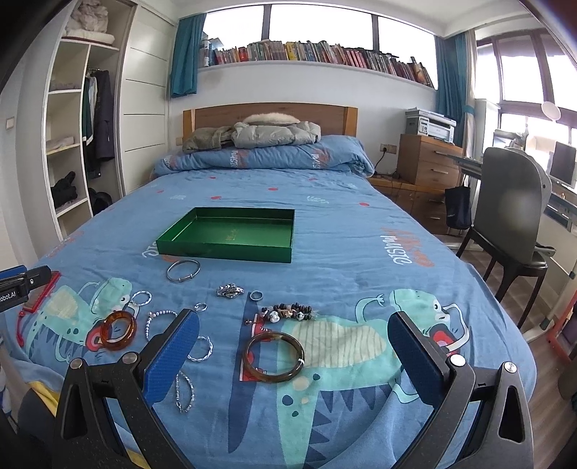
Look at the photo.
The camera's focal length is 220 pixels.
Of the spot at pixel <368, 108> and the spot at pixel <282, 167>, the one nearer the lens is the spot at pixel <282, 167>.
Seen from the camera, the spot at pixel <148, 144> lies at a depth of 1.49 m.
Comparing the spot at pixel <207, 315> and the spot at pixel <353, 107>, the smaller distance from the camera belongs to the spot at pixel <207, 315>.
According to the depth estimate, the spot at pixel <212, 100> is 1.61 m from the camera.
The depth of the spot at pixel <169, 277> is 0.37 m.
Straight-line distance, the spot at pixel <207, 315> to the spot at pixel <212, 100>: 2.04 m.
